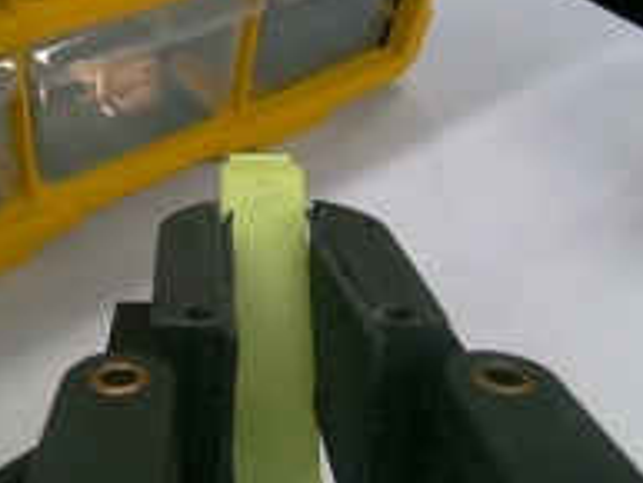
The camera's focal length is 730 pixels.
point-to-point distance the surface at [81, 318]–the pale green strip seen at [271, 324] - 23.3 centimeters
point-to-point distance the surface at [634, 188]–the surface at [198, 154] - 25.0 centimeters
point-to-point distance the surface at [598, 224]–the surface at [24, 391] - 30.6 centimeters
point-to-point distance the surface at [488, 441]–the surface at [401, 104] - 40.4 centimeters
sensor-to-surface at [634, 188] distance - 44.5 centimeters
